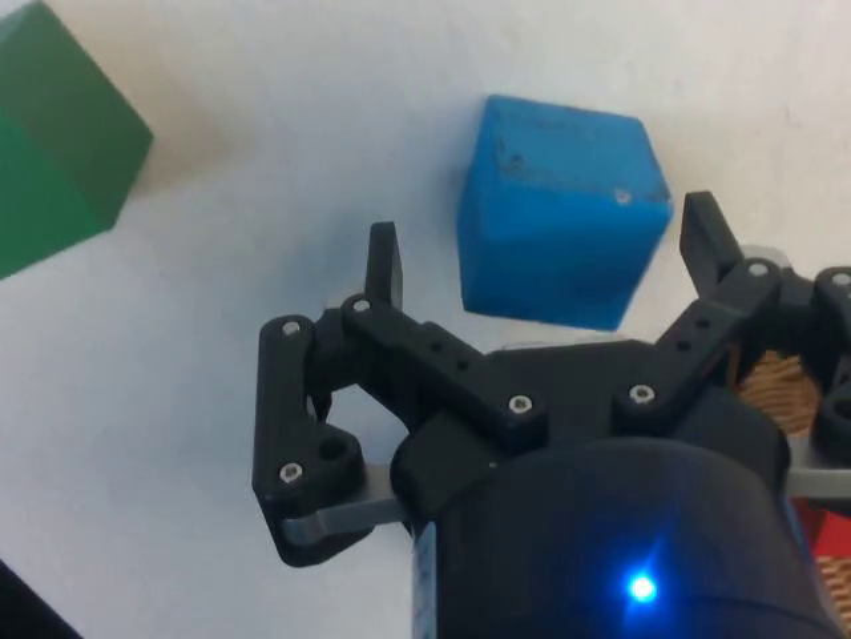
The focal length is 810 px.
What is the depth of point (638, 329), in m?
0.32
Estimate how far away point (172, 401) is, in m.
0.35
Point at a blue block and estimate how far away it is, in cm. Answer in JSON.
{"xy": [559, 213], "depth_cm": 22.4}
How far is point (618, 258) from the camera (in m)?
0.23
